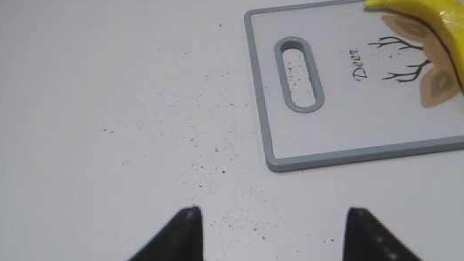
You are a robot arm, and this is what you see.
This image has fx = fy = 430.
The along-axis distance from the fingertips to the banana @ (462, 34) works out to 34.0cm.
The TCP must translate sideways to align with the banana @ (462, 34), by 19.1cm right.
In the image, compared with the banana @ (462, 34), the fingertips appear lower.
